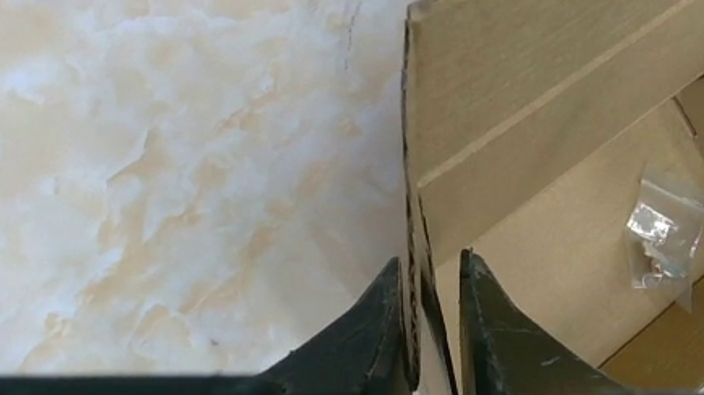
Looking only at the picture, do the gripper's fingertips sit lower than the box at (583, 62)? yep
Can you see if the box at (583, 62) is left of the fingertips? nope
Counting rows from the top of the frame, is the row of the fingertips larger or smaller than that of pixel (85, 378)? smaller
